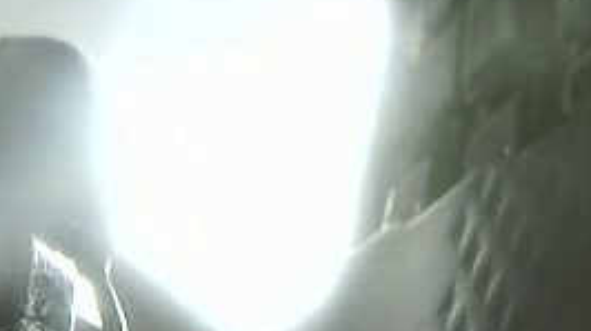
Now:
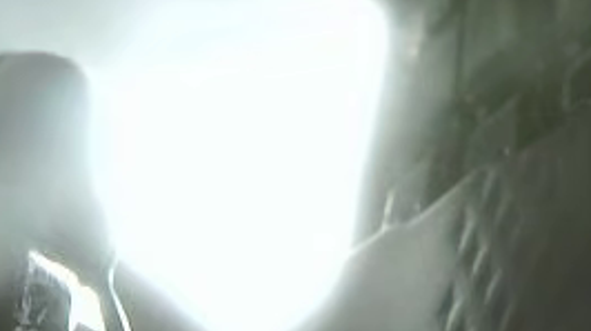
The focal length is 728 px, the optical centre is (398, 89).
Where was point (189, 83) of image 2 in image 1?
[187, 74]
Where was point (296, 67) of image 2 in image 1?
[293, 56]
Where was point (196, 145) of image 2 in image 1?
[195, 137]
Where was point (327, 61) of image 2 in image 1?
[324, 49]
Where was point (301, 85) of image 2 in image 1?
[298, 74]
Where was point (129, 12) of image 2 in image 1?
[125, 3]
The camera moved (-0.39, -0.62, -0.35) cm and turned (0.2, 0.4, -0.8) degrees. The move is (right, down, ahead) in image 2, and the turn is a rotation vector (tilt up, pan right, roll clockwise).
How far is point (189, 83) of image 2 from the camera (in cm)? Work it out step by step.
In image 1: (187, 74)
Lens distortion: small
Without the rotation = (187, 74) rotated by (-0.2, -0.4, 0.8) degrees = (182, 74)
Disparity in y = 74 - 83 = -9 px, too small to triangulate
Estimated depth ≈ 48.2 cm
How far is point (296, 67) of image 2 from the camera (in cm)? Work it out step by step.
In image 1: (293, 56)
Lens distortion: small
Without the rotation = (293, 56) rotated by (-0.2, -0.4, 0.8) degrees = (288, 57)
Disparity in y = 57 - 67 = -10 px
Pixels from centre = 57 - 89 = -32 px
Depth = (focal length · move down - pixels from centre · move ahead) / disparity = (728 · (-0.62) - (-32) · (-0.35)) / (-10) = (-451.36 - 11.2) / (-10) = -462.56 / (-10) = 46.3 cm
